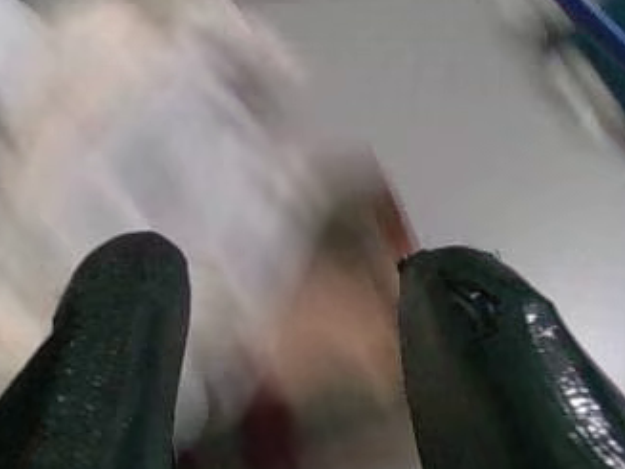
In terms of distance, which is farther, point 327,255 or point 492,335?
point 327,255

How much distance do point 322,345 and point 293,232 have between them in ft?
0.164

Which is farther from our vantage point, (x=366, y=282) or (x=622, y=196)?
(x=622, y=196)

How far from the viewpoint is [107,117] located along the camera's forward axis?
0.257 m

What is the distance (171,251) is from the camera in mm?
92

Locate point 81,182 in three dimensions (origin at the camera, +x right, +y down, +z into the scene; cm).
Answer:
(-7.3, -1.6, 24.0)

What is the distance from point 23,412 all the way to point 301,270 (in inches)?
8.92

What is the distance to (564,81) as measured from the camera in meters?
0.547

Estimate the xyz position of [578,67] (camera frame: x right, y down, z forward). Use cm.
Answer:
(18.5, -11.7, 56.7)

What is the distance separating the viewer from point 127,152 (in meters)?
0.257

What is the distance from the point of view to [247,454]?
251mm

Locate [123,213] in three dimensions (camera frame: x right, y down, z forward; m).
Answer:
(-0.061, -0.007, 0.245)

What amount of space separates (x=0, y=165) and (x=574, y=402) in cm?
20.7

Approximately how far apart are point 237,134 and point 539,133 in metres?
0.245

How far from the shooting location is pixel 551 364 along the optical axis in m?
0.070

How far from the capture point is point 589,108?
517 millimetres

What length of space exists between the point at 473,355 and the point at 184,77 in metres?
0.234

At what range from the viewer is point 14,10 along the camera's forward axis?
24.9 cm

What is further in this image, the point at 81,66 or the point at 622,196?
the point at 622,196

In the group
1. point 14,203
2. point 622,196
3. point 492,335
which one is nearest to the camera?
point 492,335

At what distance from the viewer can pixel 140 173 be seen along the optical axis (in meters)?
0.257

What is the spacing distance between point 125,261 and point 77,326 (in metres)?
0.014

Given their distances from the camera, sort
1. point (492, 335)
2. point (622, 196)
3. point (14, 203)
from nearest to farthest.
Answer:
point (492, 335)
point (14, 203)
point (622, 196)
